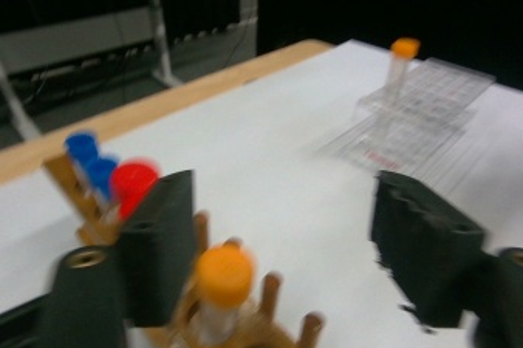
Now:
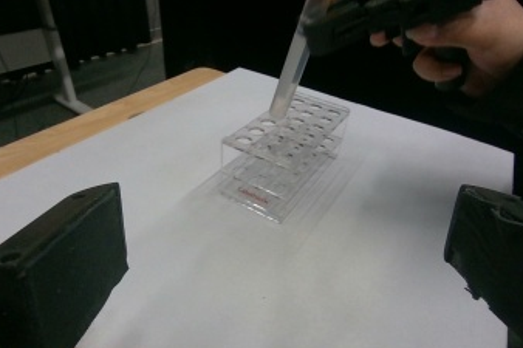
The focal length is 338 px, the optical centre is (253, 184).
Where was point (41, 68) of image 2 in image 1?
[141, 46]
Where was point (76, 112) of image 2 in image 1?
[167, 86]
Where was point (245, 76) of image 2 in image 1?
[357, 48]
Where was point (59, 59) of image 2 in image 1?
[160, 36]
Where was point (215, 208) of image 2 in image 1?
[340, 169]
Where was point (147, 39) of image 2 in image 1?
[237, 20]
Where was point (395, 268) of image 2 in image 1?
out of view
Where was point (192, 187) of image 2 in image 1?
[315, 149]
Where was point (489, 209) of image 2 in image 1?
on the gripper
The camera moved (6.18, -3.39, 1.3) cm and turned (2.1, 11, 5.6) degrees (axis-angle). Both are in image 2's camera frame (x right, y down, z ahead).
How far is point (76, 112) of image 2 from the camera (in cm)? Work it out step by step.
In image 1: (167, 86)
Lens distortion: small
Without the rotation = (167, 86) rotated by (-2.1, -11, -5.6) degrees = (85, 105)
Disparity in x = 85 - 76 = 9 px, too small to triangulate
Depth ≈ 171.8 cm
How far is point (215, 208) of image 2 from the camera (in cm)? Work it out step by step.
In image 1: (340, 169)
Lens distortion: small
Without the rotation = (340, 169) rotated by (-2.1, -11, -5.6) degrees = (272, 177)
Disparity in x = 272 - 215 = 57 px
Pixels from centre = 272 - 253 = 19 px
Depth = (focal length * move right - pixels from centre * move ahead) / disparity = (338 * 6.18 - 19 * 1.3) / 57 = (2088.84 - 24.7) / 57 = 2064.14 / 57 = 36.2 cm
